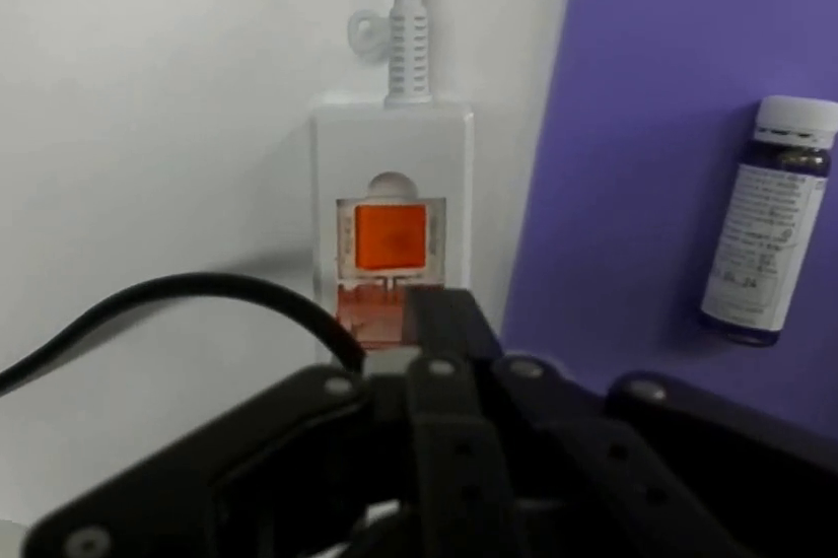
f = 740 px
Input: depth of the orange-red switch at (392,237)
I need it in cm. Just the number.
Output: 22.8
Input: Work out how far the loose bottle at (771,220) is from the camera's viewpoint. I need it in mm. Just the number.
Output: 229
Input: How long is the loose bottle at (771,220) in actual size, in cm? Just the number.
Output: 7.4
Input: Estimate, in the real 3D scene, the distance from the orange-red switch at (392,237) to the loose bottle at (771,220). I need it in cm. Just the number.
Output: 11.7
